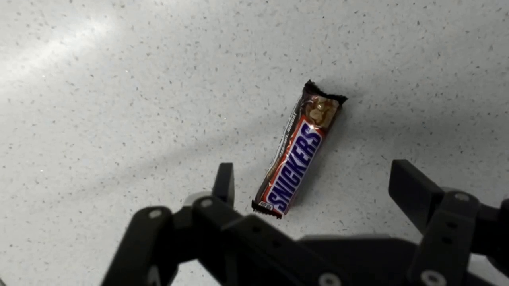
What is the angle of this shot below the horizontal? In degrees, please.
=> 71 degrees.
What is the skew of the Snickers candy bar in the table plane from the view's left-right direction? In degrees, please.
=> 67 degrees.
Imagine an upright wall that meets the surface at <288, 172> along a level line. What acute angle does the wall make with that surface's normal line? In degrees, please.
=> 5 degrees.
